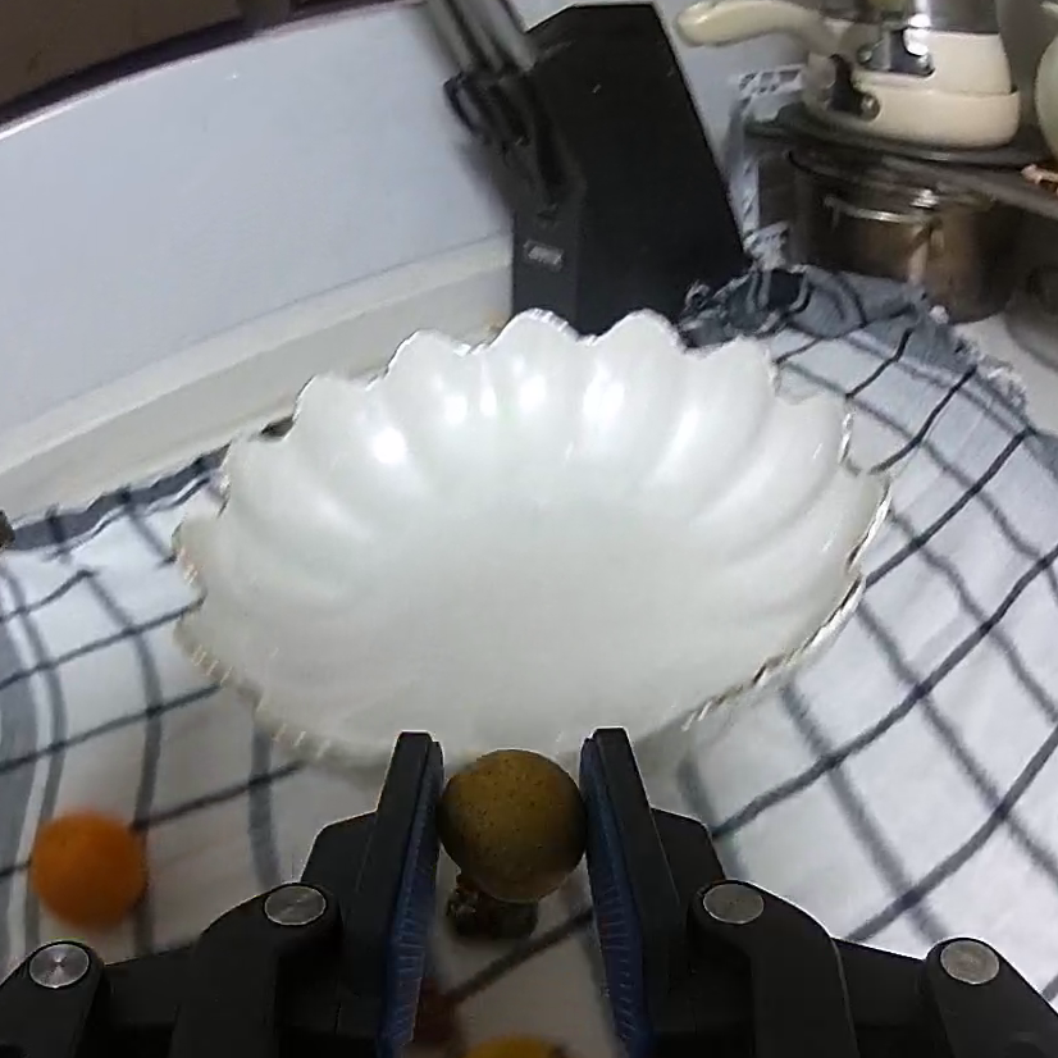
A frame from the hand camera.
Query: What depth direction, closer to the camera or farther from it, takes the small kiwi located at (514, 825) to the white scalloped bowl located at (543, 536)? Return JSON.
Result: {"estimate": "farther"}
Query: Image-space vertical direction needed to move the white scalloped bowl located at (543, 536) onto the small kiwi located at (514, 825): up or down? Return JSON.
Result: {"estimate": "down"}
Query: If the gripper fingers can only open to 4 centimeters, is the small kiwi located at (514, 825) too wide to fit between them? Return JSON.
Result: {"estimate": false}
